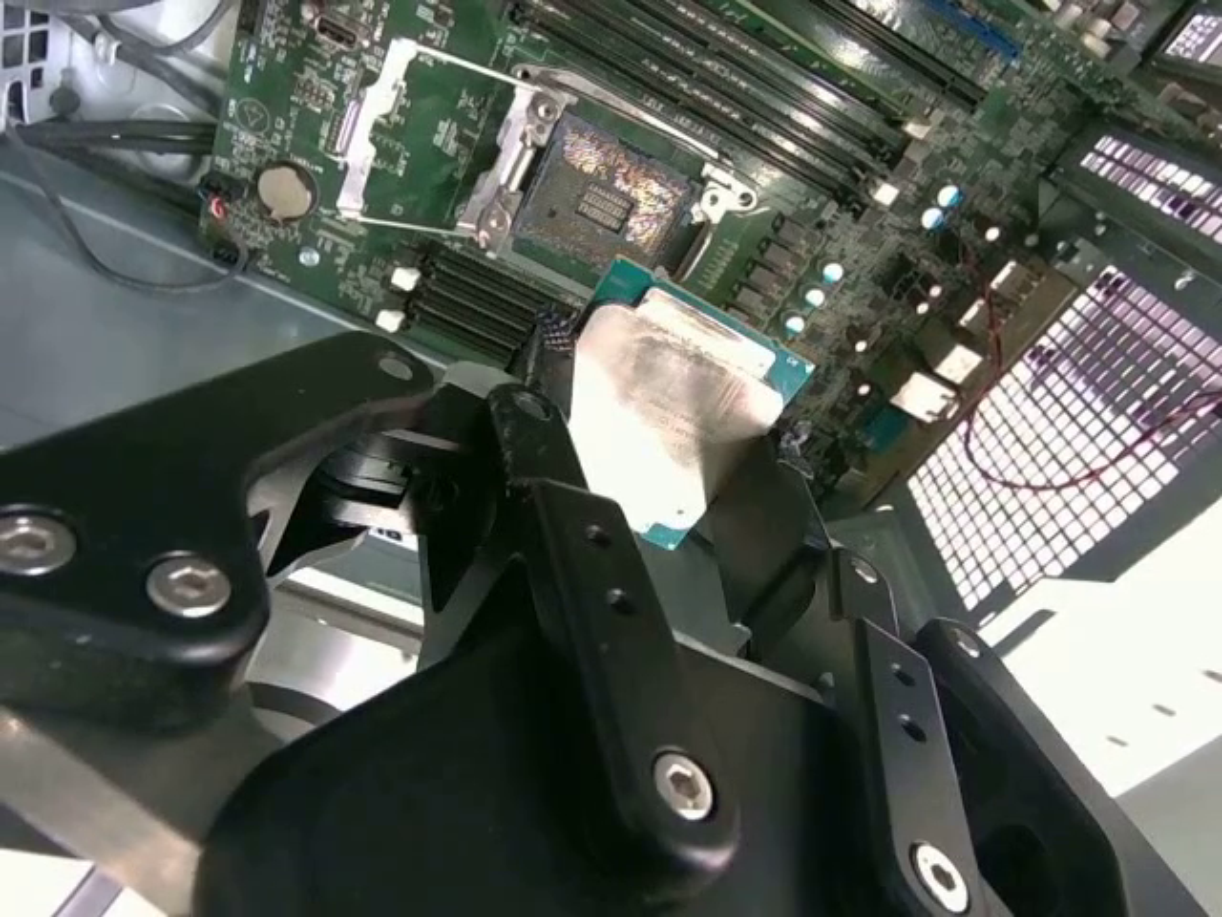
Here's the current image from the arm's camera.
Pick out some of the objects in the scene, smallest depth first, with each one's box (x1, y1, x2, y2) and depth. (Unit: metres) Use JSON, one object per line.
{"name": "black cable", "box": [97, 0, 237, 57], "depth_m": 0.245}
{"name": "black RAM slot", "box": [588, 0, 886, 170], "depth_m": 0.258}
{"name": "black RAM slot", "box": [628, 0, 907, 157], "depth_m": 0.272}
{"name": "green motherboard", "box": [210, 0, 1201, 437], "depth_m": 0.284}
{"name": "black cable", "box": [21, 118, 216, 141], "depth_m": 0.286}
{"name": "black cable", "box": [59, 15, 221, 117], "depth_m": 0.288}
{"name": "black cable", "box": [13, 128, 212, 157], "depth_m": 0.294}
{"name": "black cable", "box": [40, 147, 200, 218], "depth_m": 0.312}
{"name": "black RAM slot", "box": [412, 304, 516, 367], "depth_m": 0.321}

